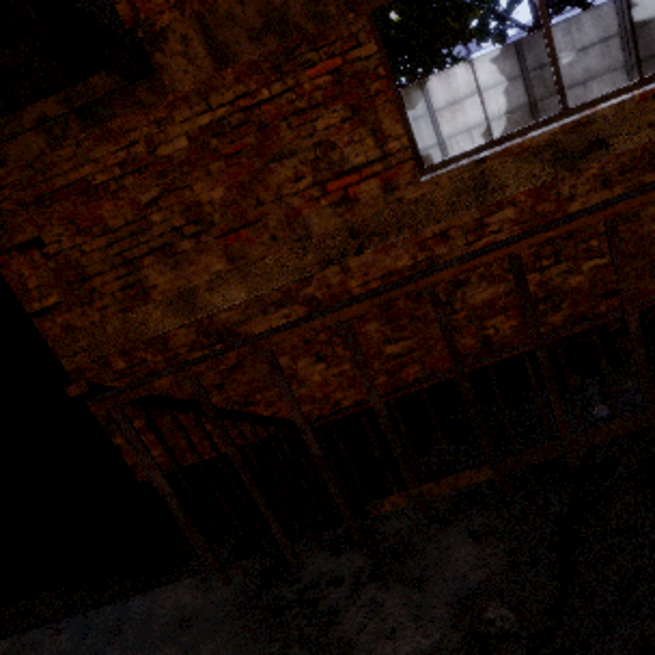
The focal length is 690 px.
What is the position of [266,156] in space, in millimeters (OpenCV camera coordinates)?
(-498, -1380, 5860)

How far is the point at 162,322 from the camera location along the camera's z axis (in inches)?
253

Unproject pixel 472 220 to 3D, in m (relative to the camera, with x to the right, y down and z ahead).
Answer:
(1.27, -0.90, 6.07)

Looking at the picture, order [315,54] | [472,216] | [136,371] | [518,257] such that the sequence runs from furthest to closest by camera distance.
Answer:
[136,371] > [472,216] > [315,54] > [518,257]

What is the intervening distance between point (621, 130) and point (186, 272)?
387 centimetres

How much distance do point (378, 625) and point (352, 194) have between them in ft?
14.8

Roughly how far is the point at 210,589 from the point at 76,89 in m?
2.88

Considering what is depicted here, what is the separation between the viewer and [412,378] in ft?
21.8

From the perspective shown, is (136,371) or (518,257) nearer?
(518,257)

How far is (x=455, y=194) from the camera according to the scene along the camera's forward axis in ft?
19.6

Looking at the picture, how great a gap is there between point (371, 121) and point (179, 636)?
14.8 ft

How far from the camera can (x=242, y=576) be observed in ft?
7.79

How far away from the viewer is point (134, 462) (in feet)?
23.0

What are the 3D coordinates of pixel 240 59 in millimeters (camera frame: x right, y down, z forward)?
(-488, -1495, 4082)

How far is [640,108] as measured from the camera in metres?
5.72

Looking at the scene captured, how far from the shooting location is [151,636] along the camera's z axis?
2276 millimetres

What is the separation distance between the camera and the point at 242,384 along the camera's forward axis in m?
6.67

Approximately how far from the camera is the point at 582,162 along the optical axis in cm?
588

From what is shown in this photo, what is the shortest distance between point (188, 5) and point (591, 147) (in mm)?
3381

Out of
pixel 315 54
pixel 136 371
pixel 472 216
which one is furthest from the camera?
pixel 136 371

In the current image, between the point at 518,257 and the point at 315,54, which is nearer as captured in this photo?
the point at 518,257

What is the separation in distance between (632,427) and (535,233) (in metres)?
3.73
